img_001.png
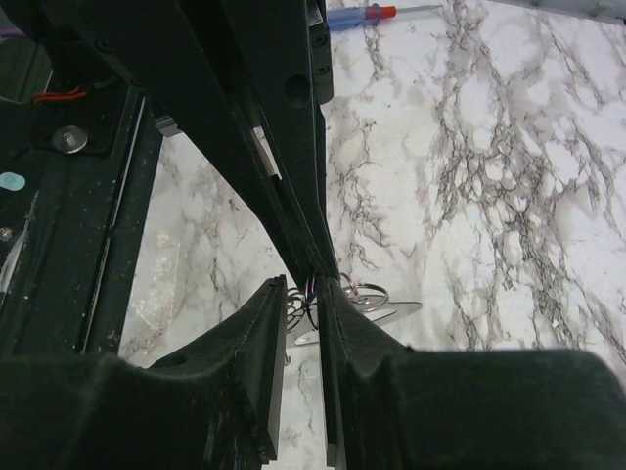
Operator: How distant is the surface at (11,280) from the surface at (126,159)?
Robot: about 5.6 inches
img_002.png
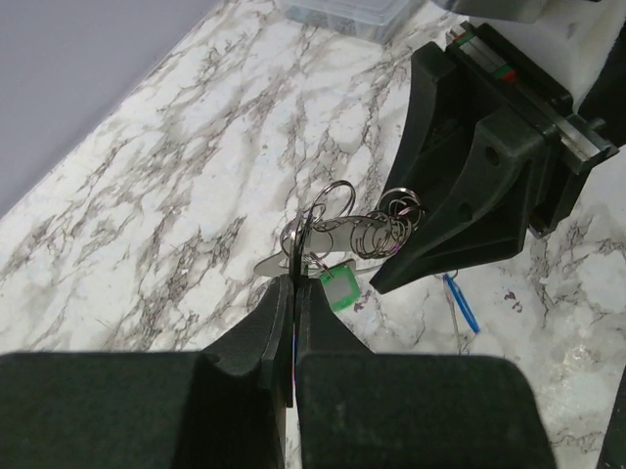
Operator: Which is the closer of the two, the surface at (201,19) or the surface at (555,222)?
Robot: the surface at (555,222)
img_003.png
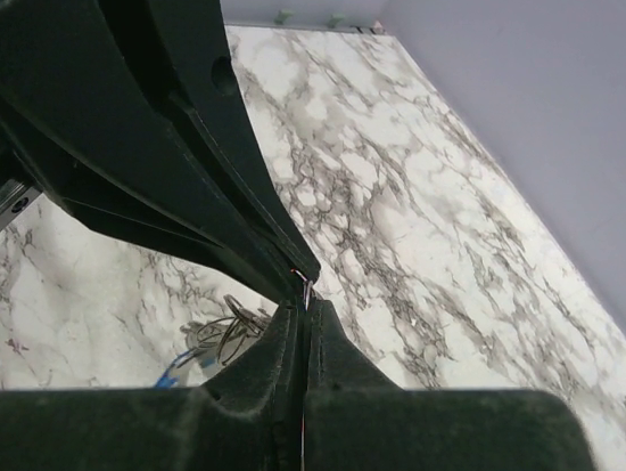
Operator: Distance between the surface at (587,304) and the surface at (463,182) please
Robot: about 9.0 inches
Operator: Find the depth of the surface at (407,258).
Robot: about 19.3 inches
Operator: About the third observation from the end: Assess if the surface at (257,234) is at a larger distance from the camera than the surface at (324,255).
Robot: yes
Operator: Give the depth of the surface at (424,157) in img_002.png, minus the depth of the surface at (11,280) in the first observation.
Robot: -4.9 inches
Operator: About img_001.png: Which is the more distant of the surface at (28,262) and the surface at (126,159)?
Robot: the surface at (126,159)
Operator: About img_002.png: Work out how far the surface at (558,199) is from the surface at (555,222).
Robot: about 0.8 inches
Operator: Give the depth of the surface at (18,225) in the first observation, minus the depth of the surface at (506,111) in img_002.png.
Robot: 7.6 inches
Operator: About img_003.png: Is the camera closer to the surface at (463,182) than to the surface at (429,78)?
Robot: yes
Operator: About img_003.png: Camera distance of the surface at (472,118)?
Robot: about 27.8 inches
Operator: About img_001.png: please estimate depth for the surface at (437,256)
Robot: about 14.9 inches
